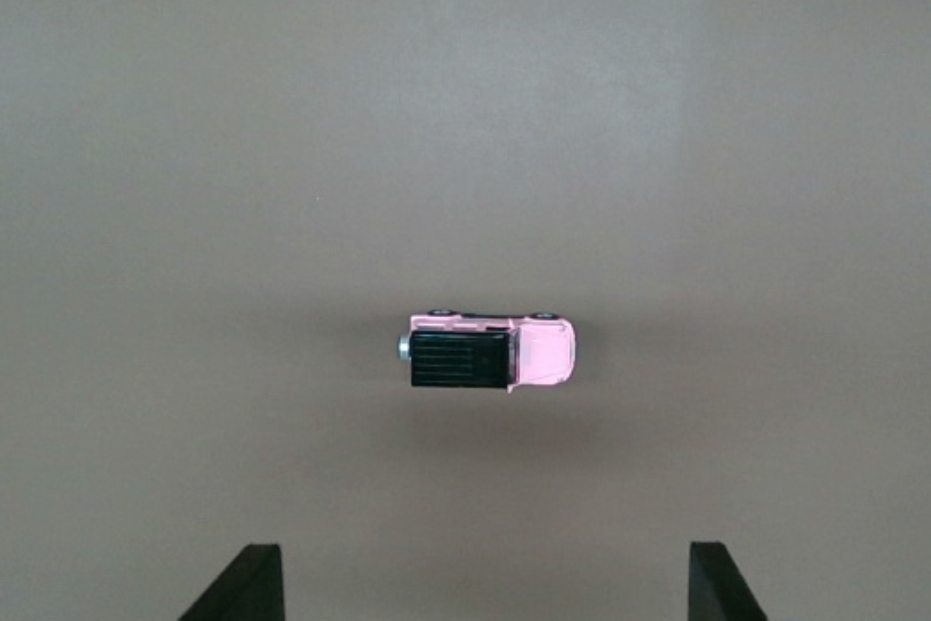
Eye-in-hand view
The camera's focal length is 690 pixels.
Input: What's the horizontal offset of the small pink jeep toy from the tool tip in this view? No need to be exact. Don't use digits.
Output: Two inches left.
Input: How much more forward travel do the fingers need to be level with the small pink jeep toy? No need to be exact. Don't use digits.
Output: Thirteen inches.
